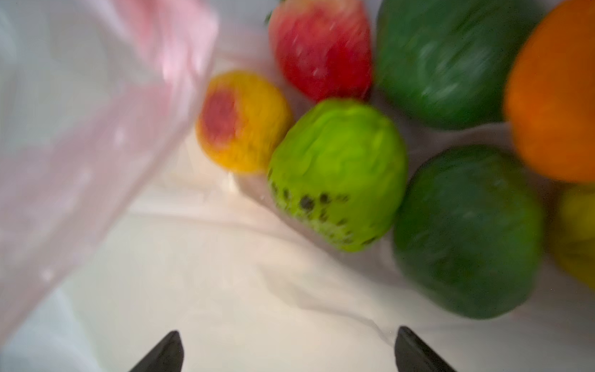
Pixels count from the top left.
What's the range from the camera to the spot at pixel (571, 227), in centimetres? About 12.1 centimetres
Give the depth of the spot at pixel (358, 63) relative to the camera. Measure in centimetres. About 13.5 centimetres
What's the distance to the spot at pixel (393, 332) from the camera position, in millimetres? About 154 millimetres
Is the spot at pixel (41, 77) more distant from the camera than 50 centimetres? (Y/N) N
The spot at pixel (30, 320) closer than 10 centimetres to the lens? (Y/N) N
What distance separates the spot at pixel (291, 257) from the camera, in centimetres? About 17.8 centimetres
